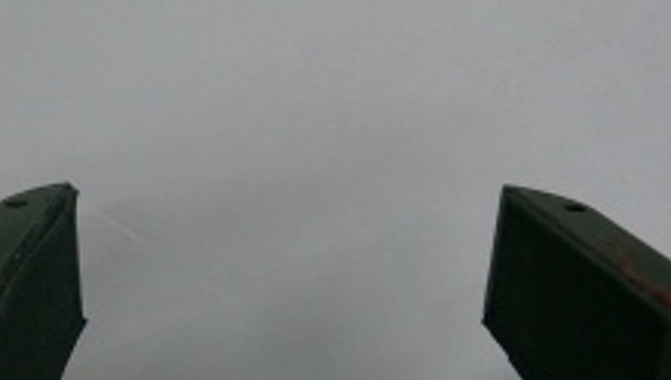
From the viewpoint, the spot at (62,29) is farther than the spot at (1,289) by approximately 0.084m.
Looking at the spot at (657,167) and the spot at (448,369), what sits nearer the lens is the spot at (448,369).
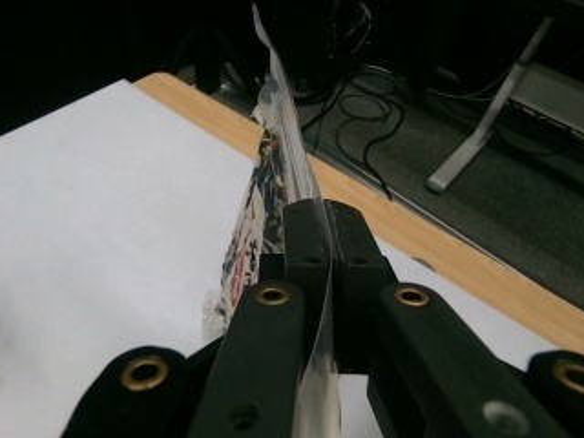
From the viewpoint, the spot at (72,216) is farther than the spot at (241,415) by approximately 0.400m.
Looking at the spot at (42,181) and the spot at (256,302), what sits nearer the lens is the spot at (256,302).
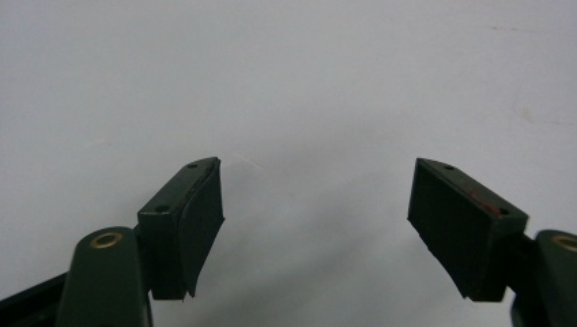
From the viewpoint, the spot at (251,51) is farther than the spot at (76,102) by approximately 0.025m.
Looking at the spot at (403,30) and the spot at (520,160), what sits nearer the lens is the spot at (520,160).
